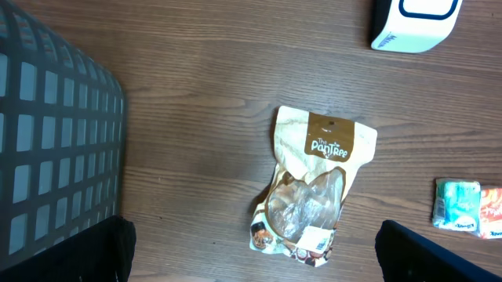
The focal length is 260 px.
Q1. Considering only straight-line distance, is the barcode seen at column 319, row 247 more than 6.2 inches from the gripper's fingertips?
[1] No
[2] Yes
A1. 2

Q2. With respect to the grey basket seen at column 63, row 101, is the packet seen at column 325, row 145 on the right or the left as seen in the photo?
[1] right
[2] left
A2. 1

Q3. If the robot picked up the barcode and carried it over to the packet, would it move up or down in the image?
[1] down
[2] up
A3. 2

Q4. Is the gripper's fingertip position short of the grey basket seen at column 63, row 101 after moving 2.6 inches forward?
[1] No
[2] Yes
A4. 2

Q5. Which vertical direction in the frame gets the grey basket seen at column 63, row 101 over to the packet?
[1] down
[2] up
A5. 1

